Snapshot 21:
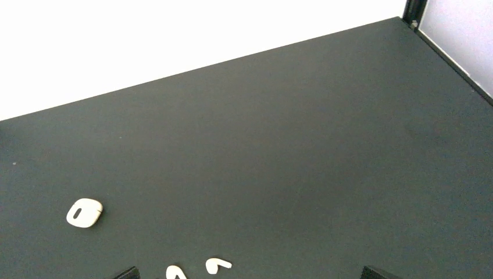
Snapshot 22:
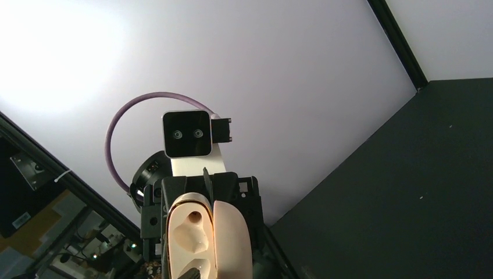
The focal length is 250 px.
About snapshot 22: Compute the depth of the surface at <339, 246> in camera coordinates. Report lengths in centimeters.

56.1

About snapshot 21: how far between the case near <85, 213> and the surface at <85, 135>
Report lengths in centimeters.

23.2

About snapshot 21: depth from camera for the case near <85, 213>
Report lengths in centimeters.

40.0

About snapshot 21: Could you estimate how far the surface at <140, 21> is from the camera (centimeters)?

53.0

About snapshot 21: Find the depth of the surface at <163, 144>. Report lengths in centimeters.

48.4

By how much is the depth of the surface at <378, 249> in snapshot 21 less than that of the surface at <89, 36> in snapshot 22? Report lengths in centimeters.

33.0

